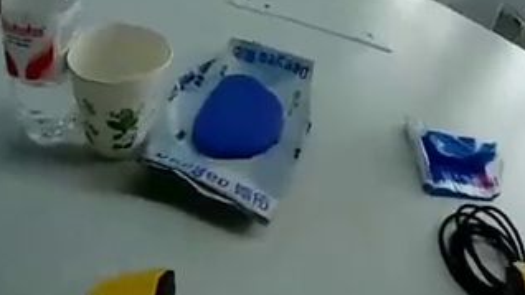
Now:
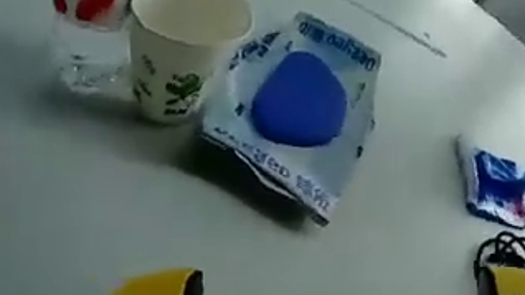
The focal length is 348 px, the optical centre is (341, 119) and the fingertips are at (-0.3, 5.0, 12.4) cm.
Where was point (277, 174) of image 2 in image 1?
[215, 185]
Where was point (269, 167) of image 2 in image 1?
[208, 179]
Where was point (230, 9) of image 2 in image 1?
[151, 46]
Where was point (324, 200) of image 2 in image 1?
[264, 202]
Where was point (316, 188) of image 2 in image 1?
[255, 192]
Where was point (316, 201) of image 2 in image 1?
[255, 204]
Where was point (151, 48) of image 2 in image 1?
[88, 93]
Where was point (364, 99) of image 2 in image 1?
[300, 106]
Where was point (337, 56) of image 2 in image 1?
[271, 72]
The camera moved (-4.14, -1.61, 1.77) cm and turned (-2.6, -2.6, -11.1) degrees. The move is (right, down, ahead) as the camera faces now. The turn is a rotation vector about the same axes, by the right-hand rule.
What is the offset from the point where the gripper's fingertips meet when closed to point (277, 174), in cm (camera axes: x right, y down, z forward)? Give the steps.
Match in image 1: (215, 185)
Lens distortion: too large to triangulate
Estimated depth ~ 21.0 cm
Right of the camera = (x - centre x) * depth / focal length = (277 - 341) * 21.0 / 348 = -3.9 cm
Down from the camera = (y - centre y) * depth / focal length = (174 - 119) * 21.0 / 348 = 3.3 cm
Offset = (right, down, depth) - fingertips = (-3.9, 3.3, 21.0) - (-0.3, 5.0, 12.4) = (-3.6, -1.7, 8.6) cm
If I closed now, would that point be between the fingertips? no
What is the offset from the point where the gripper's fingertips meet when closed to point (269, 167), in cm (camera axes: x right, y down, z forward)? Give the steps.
Match in image 1: (208, 179)
Lens distortion: too large to triangulate
Estimated depth ~ 21.1 cm
Right of the camera = (x - centre x) * depth / focal length = (269 - 341) * 21.1 / 348 = -4.4 cm
Down from the camera = (y - centre y) * depth / focal length = (167 - 119) * 21.1 / 348 = 2.9 cm
Offset = (right, down, depth) - fingertips = (-4.4, 2.9, 21.1) - (-0.3, 5.0, 12.4) = (-4.1, -2.1, 8.7) cm
If I closed now, would that point be between the fingertips? no
